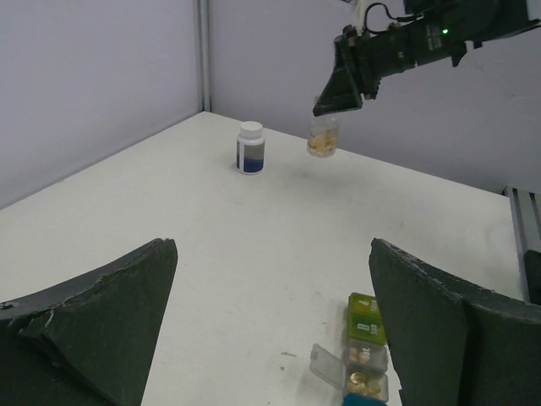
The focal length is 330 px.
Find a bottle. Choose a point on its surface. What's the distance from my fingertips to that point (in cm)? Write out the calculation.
Where the fingertips would meet: pixel (271, 246), depth ≈ 14.9 cm
Bottle: pixel (250, 141), depth ≈ 57.5 cm
Ahead = object depth - fingertip depth = 57.5 - 14.9 = 42.6 cm
Right of the fingertips ≈ -3.5 cm
Down from the fingertips ≈ -13.0 cm
Distance = sqrt(ahead^2 + right^2 + down^2) = sqrt(42.6^2 + (-3.5)^2 + (-13.0)^2) = 44.7 cm
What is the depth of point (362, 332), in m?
0.338
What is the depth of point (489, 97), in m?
0.597
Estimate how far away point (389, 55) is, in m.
0.430
